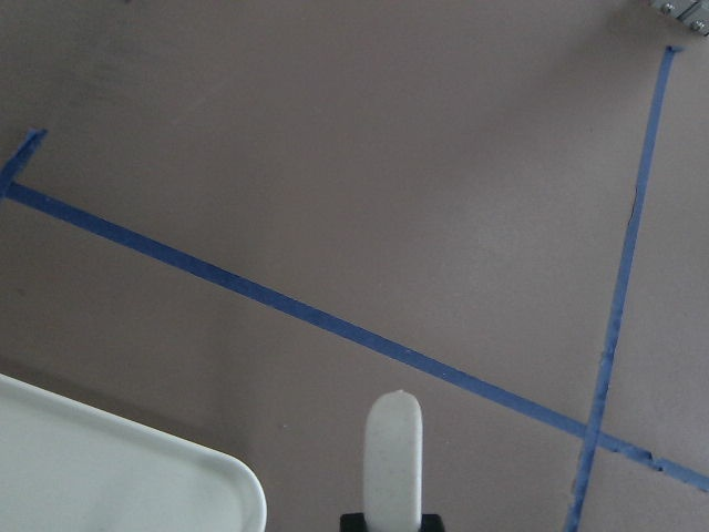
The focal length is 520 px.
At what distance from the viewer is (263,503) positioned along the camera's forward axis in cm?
27.3

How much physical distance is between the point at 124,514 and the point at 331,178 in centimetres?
22.6

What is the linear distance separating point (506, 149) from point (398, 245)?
11.8 cm

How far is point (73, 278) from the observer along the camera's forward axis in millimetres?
287

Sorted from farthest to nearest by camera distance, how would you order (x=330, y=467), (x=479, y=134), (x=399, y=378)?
(x=479, y=134)
(x=399, y=378)
(x=330, y=467)

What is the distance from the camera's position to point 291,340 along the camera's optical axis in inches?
12.19

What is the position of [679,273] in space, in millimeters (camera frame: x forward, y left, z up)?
(395, -249, -3)

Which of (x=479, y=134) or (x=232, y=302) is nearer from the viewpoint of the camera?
(x=232, y=302)

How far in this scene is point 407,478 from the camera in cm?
14.1

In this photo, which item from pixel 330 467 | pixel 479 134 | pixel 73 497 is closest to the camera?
pixel 73 497

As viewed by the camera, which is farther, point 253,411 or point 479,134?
point 479,134

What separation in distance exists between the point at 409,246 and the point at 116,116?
200mm

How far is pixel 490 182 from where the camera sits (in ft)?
1.22

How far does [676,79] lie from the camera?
442mm

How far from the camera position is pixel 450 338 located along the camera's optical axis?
1.100 feet

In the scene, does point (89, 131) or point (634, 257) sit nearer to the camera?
point (89, 131)

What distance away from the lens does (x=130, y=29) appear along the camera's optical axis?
330mm

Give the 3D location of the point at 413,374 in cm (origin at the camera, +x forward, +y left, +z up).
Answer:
(32.4, -3.7, -6.6)

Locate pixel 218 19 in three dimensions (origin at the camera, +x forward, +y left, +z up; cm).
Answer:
(34.7, 9.2, 16.8)

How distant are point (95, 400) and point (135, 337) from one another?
0.125ft

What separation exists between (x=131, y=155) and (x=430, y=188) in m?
0.19

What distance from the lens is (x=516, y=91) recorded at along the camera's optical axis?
395mm

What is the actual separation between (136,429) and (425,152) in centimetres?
25.2
